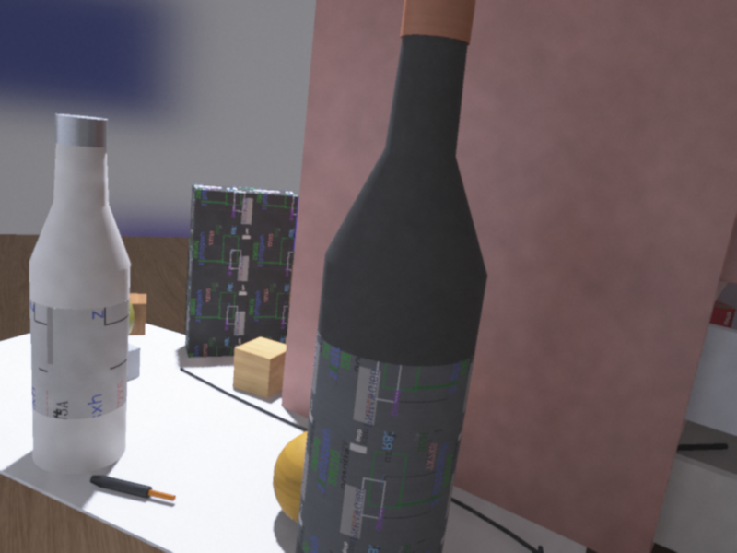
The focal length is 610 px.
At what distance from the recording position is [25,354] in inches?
22.88

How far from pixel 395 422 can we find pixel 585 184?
0.639 feet

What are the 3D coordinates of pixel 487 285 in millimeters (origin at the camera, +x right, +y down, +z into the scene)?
(80, 6, 410)

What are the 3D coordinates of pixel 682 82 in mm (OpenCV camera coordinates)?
(169, -104, 329)

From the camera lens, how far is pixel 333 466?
0.28 m

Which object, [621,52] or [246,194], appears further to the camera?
[246,194]

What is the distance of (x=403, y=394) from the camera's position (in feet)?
0.86

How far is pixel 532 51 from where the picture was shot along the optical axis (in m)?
0.37

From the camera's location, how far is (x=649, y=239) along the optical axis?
0.35 metres

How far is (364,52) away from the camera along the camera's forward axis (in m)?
0.44

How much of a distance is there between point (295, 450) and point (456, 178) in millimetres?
201

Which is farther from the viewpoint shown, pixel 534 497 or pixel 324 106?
pixel 324 106

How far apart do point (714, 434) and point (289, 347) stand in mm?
384

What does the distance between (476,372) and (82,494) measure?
26.8 cm

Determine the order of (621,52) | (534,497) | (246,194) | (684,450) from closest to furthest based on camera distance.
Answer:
(621,52)
(534,497)
(684,450)
(246,194)

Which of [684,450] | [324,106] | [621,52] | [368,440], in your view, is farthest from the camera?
[684,450]

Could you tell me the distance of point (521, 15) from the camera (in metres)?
0.37

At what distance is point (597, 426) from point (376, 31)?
30.4cm

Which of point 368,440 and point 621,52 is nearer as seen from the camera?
point 368,440

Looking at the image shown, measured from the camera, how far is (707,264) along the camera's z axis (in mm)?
334

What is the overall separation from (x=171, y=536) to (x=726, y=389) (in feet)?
1.10

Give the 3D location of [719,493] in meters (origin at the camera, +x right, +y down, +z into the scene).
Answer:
(0.208, 0.129, 0.363)

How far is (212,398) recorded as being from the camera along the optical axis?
21.12 inches
